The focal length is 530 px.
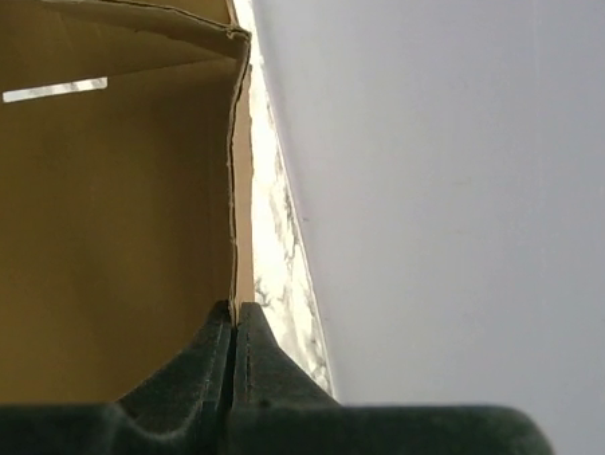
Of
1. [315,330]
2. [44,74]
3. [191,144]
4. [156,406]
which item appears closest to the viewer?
[156,406]

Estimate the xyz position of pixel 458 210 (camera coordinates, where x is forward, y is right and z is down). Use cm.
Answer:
(48.6, 13.9, -1.5)

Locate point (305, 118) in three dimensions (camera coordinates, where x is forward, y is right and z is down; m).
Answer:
(0.528, 0.002, -0.108)

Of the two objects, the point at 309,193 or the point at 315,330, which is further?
the point at 315,330

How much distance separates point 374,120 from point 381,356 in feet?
0.883

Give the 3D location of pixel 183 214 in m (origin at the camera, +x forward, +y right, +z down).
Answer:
(0.188, -0.043, -0.005)

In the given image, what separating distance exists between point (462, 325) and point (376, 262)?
0.105 m

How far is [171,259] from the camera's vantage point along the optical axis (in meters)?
0.194

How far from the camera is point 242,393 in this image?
3.18 inches

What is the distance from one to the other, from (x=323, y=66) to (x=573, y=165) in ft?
0.746

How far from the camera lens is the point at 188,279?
0.635 ft

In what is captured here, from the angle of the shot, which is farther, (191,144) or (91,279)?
(91,279)

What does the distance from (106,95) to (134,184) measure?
0.111 ft

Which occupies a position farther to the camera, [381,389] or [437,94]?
[381,389]

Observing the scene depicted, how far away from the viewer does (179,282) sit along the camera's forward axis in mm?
195

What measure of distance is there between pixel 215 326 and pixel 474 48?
380mm

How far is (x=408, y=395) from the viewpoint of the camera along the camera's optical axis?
603 millimetres

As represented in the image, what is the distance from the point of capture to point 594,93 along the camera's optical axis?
1.297 ft

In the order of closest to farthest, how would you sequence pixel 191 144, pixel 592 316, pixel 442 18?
pixel 191 144, pixel 442 18, pixel 592 316

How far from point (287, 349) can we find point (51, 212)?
0.382m

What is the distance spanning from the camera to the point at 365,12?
457mm

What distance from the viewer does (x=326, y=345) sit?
62.9cm

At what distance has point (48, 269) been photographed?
0.222m
